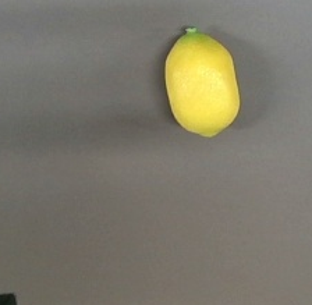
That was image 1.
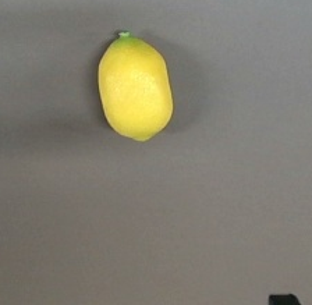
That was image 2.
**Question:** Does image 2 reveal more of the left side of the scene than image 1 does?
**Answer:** no

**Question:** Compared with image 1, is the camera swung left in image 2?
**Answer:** no

